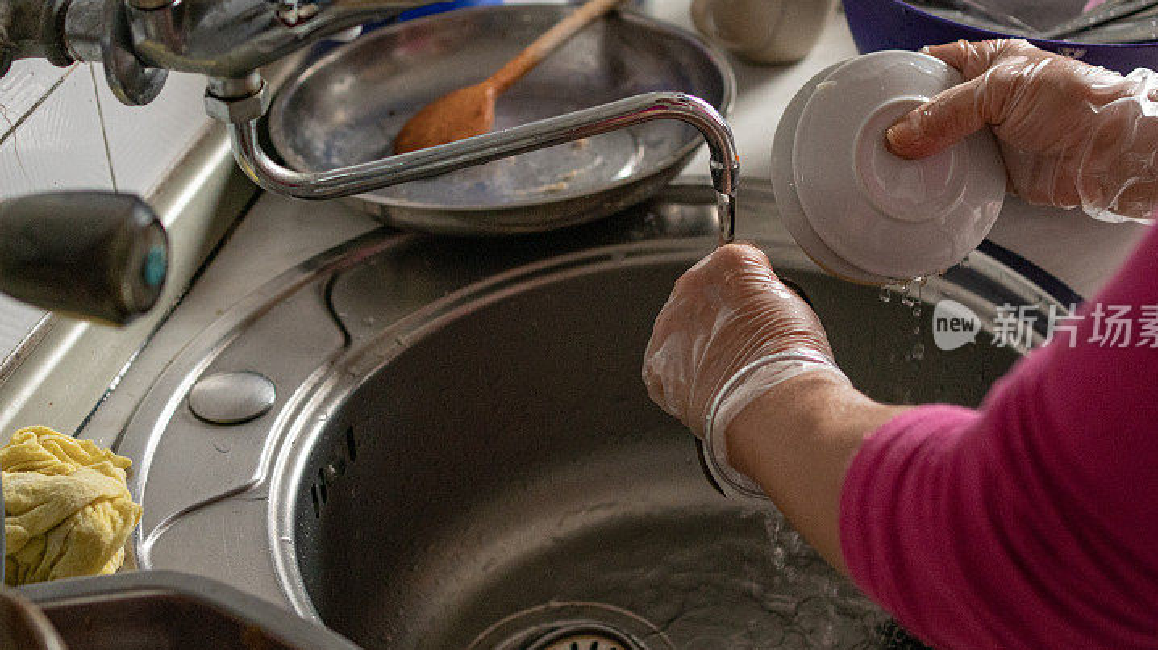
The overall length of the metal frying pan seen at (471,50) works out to 25.5 centimeters.
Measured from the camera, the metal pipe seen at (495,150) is 78.9 centimeters away.
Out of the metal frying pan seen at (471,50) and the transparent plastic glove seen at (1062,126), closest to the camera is the transparent plastic glove.
